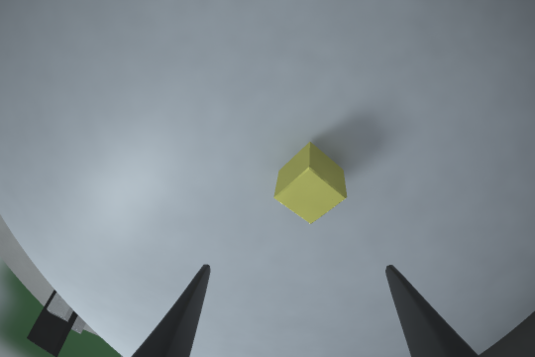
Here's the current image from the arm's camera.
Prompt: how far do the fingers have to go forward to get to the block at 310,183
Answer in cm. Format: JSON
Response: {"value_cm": 5.6}

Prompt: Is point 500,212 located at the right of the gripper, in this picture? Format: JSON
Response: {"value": true}

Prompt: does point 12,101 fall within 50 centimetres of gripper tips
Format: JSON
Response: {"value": true}

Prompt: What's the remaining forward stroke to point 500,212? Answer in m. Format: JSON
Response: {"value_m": 0.084}

